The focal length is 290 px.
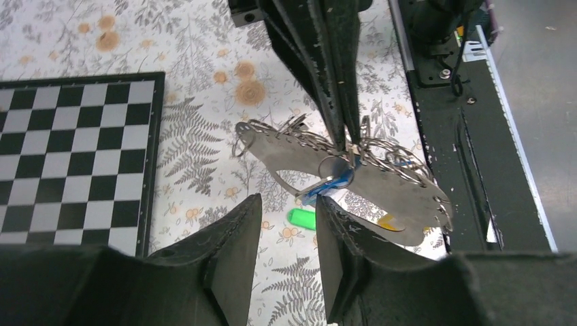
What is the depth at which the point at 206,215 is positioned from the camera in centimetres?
38.9

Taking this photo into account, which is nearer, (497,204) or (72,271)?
(72,271)

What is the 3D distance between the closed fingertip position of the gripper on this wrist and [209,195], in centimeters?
27.0

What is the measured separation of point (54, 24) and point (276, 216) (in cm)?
50.7

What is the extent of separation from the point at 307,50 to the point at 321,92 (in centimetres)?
1.8

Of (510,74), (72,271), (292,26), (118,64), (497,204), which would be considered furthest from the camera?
(118,64)

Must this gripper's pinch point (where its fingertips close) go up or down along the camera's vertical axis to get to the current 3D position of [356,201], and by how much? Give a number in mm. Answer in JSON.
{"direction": "down", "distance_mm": 28}

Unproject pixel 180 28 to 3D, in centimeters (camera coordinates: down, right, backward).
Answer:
(-22.8, -18.1, -48.2)

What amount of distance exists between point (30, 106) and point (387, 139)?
52.2 centimetres

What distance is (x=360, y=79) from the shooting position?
17.29 inches

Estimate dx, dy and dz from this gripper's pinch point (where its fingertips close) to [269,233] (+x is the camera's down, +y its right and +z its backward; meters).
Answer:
(0.068, -0.025, -0.229)

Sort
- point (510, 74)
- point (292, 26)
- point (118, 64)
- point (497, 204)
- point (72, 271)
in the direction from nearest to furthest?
point (72, 271)
point (292, 26)
point (497, 204)
point (510, 74)
point (118, 64)

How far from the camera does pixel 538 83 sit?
0.422 metres

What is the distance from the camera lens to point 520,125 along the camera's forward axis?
40.4cm

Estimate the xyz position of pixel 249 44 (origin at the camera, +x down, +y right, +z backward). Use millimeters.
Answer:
(-195, -65, -467)

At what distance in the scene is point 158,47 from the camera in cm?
47.3

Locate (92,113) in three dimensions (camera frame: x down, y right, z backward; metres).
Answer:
(-0.076, -0.285, -0.418)

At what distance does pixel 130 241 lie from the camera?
0.363 m

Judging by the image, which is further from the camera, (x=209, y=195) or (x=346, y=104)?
(x=209, y=195)

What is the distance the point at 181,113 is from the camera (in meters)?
0.436

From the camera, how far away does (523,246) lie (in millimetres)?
356

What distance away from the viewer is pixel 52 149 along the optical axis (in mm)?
404

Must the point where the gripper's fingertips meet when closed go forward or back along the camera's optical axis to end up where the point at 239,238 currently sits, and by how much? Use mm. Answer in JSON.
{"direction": "back", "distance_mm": 51}

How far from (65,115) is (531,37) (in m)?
0.709

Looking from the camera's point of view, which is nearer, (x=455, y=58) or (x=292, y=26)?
(x=292, y=26)

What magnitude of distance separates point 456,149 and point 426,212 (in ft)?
1.014

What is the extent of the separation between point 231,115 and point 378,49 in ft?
0.816
